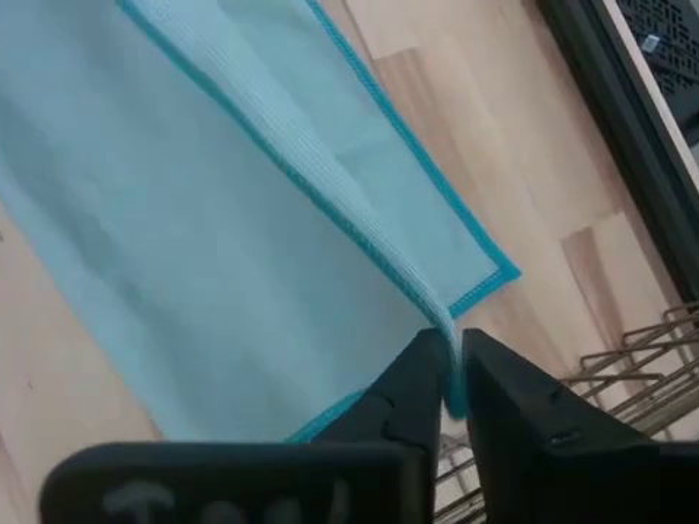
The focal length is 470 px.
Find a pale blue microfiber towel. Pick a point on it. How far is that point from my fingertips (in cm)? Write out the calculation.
Where the fingertips would meet: pixel (451, 345), depth: about 10.9 cm
Pale blue microfiber towel: pixel (255, 235), depth: about 20.7 cm
Forward = object depth - fingertip depth = 20.7 - 10.9 = 9.8 cm
Right of the fingertips: about -7.6 cm
Down from the fingertips: about -3.2 cm
Total distance = sqrt(forward^2 + right^2 + down^2) = sqrt(9.8^2 + (-7.6)^2 + (-3.2)^2) = 12.8 cm
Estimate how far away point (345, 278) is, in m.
0.211
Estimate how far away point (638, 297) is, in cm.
23.5
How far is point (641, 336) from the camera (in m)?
0.233
